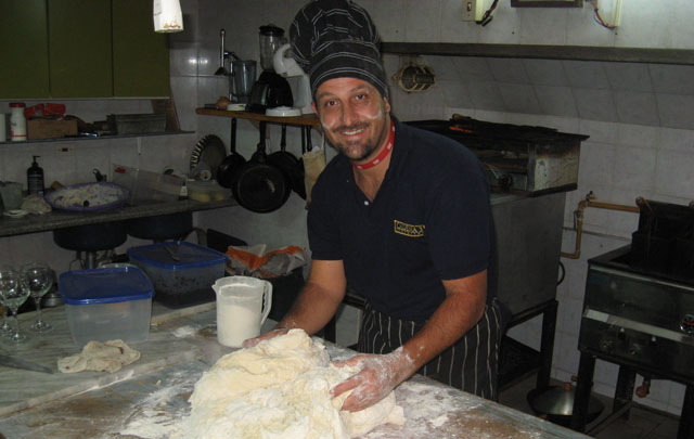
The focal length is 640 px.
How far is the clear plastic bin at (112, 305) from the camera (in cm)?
182.0
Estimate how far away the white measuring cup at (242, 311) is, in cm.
184.5
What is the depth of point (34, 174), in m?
3.838
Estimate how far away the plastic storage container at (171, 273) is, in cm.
218.0
